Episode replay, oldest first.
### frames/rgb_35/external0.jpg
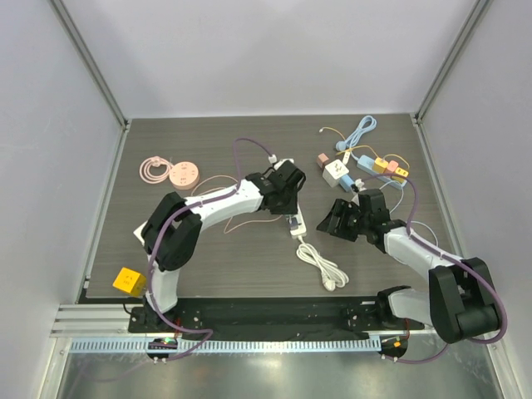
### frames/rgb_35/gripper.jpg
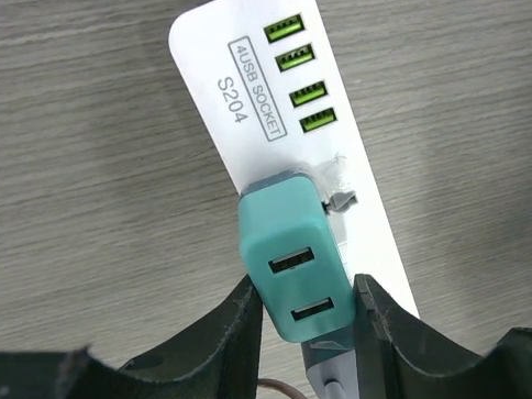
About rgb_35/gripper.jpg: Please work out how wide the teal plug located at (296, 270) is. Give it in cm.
About 2.6 cm.
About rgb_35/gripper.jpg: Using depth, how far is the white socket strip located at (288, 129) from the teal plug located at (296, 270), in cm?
About 5.2 cm.
